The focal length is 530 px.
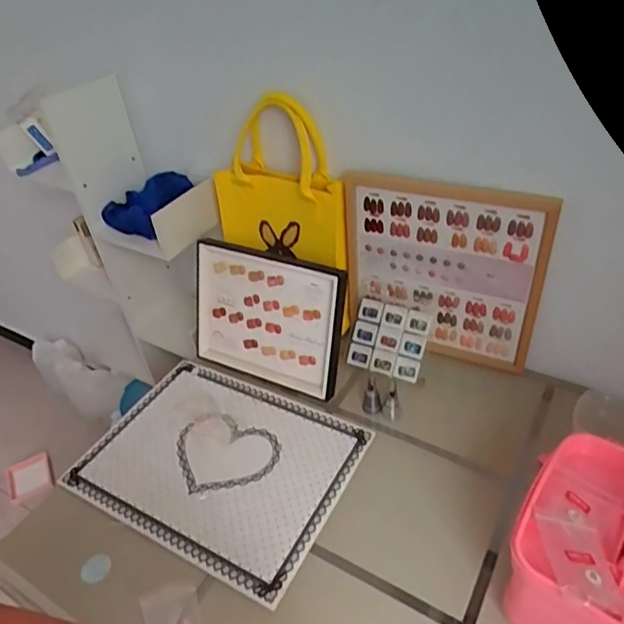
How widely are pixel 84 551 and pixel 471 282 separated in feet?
2.253

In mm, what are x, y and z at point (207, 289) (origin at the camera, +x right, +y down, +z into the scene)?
(-183, -40, 927)

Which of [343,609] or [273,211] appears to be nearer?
[343,609]

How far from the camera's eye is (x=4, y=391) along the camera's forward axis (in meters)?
1.832

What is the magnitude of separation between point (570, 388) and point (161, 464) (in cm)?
67.3

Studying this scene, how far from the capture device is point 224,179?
91.9 centimetres

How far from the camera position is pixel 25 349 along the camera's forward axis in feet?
6.223

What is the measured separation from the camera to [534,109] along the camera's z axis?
0.855 m

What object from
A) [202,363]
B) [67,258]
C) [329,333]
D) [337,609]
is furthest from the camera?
[67,258]

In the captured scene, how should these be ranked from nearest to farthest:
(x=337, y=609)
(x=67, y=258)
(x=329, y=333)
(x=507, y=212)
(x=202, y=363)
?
(x=337, y=609), (x=507, y=212), (x=329, y=333), (x=202, y=363), (x=67, y=258)

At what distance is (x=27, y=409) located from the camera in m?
1.790

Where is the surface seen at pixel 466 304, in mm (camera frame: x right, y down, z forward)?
(253, -12, 865)

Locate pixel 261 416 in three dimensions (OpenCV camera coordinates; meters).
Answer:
(-0.084, 0.173, 0.869)

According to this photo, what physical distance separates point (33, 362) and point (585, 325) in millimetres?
1679

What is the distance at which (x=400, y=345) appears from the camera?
35.29 inches

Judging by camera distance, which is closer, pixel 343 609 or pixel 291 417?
pixel 343 609

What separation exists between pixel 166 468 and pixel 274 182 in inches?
18.86

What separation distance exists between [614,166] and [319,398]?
24.15 inches

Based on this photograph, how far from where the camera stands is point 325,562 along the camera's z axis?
2.225 feet

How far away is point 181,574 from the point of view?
672 millimetres

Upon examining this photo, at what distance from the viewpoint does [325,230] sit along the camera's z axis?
86.3cm

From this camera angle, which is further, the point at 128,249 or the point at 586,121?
the point at 128,249

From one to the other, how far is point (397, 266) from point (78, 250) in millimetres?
720
